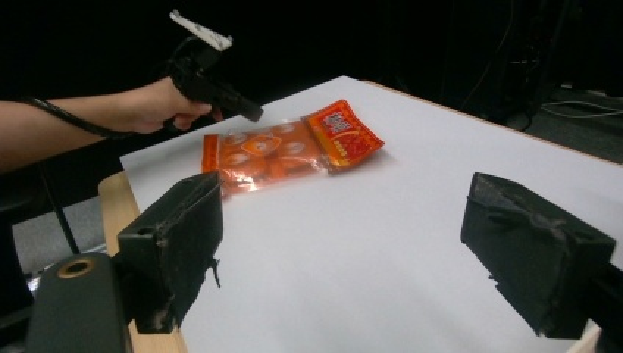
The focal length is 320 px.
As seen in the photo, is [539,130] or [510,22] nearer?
[510,22]

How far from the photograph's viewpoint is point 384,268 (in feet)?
1.004

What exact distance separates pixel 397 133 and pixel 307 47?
1039mm

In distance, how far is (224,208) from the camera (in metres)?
0.413

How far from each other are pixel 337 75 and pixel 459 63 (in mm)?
556

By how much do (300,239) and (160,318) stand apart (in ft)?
0.942

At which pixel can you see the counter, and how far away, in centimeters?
(410, 221), 35.2 centimeters

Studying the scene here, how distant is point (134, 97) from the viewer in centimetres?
44.4

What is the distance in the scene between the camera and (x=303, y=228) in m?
0.363

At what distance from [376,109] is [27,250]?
60.35 inches

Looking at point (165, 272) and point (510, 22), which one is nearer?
point (165, 272)

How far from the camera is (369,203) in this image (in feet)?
1.254

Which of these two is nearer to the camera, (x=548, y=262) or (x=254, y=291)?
(x=548, y=262)

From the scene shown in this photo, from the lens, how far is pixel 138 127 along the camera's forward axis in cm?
46.3

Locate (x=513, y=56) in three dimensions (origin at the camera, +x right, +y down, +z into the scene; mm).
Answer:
(962, -564, 1503)

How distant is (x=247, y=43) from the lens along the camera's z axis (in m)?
1.241

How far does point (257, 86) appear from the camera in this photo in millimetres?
1343

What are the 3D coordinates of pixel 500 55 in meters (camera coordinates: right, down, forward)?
(0.834, -0.530, 1.394)

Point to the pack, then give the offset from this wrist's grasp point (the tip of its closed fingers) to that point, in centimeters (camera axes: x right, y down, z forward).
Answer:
[290, 147], offset (-3.9, -4.7, 35.6)
